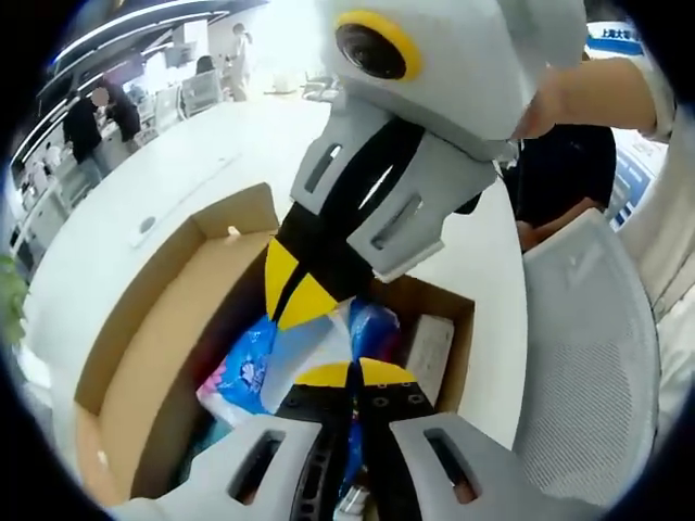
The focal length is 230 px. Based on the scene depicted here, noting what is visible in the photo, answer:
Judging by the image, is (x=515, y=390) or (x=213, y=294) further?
(x=515, y=390)

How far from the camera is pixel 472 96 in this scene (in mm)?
45

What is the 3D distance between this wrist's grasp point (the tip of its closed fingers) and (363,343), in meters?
0.008

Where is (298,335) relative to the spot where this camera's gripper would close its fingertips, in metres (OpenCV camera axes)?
(-0.032, -0.005, 0.004)

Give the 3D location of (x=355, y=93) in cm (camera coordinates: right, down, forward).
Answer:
(0.0, -7.2, 8.1)

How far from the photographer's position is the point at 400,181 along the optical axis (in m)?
0.086

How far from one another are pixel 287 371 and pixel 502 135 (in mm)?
143

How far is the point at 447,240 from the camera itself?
303 millimetres

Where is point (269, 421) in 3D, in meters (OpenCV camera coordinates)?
(-0.026, 0.049, 0.053)

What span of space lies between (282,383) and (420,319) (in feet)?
0.346

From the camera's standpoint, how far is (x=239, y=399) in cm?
9.7

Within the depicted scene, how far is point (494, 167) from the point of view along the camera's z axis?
0.069 m

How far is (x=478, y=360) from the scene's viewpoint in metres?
0.200

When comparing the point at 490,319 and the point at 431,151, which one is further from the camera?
the point at 490,319

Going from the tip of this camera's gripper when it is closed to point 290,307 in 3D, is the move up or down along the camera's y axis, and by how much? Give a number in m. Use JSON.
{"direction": "up", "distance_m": 0.026}

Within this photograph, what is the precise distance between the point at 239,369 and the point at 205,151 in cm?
55.4

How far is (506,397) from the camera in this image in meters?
0.172

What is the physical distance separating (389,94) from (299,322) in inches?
4.26

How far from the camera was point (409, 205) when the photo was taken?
0.086 meters

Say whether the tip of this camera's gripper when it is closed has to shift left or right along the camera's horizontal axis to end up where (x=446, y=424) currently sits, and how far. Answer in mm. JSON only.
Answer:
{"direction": "right", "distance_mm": 30}

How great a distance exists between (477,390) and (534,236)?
0.666 meters

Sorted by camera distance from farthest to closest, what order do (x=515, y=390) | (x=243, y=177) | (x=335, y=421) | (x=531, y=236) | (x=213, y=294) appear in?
(x=531, y=236) → (x=243, y=177) → (x=515, y=390) → (x=213, y=294) → (x=335, y=421)

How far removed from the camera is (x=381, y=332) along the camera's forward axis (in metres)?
0.138

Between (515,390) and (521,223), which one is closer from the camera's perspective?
(515,390)

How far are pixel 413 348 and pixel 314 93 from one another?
274.0 centimetres

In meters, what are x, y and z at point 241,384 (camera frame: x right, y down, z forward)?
(-0.063, 0.070, 0.102)

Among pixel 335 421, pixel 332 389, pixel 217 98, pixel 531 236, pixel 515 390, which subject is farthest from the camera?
pixel 217 98
